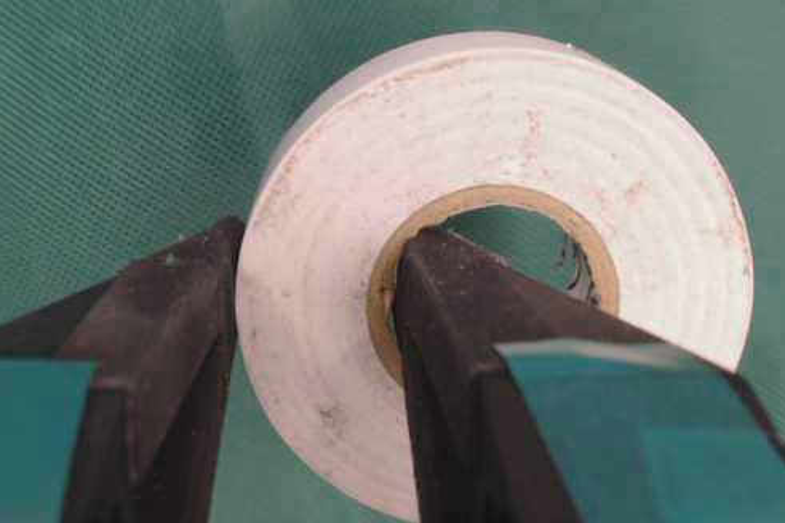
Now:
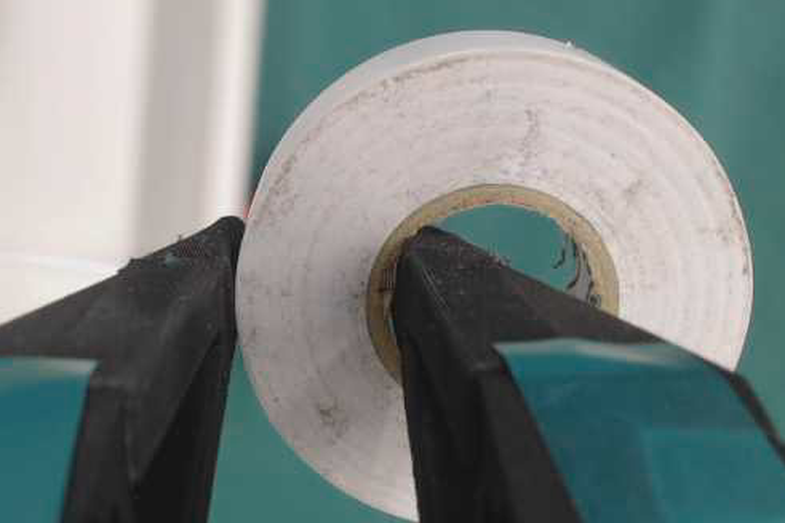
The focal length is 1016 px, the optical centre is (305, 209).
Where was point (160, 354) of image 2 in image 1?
on the gripper
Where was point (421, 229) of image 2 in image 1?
moved
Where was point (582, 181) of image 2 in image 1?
moved
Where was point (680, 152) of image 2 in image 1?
moved
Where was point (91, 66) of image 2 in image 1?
out of view
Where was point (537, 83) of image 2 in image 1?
moved
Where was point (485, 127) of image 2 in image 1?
moved
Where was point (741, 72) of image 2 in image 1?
out of view
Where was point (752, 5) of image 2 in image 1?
out of view
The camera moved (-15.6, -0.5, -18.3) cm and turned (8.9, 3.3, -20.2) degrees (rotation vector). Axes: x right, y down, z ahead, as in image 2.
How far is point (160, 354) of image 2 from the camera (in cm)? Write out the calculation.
Same point in image 1: it moves with the camera, so can't triangulate
Depth ≈ 9.4 cm
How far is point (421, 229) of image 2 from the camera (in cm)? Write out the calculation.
Same point in image 1: it moved, so can't triangulate
Depth ≈ 14.3 cm
